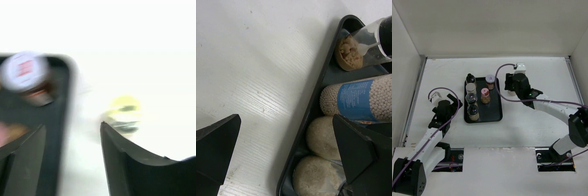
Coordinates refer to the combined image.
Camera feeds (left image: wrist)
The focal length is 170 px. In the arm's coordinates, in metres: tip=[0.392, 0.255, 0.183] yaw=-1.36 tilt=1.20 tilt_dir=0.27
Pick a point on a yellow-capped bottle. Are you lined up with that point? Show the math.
Yellow-capped bottle: pixel (123, 113)
Where the gripper would land, going straight down: (90, 145)
Gap right in the picture ≈ 0.050 m
Gap up in the picture ≈ 0.025 m
Picture right, in the arm's axes = (cos(yaw), sin(yaw)) = (cos(-1.36), sin(-1.36)) = (0.209, -0.978)
Picture up, in the arm's axes = (-sin(yaw), cos(yaw)) = (0.978, 0.209)
Move = gap right × picture right + gap up × picture up = 0.050 × (0.209, -0.978) + 0.025 × (0.978, 0.209) = (0.035, -0.044) m
Goal = tip + move = (0.392, 0.255) + (0.035, -0.044) = (0.427, 0.211) m
Length of the move = √(0.035² + (-0.044)²) = 0.056 m
Lined up (within 0.02 m)? 0.056 ≥ 0.02, so no
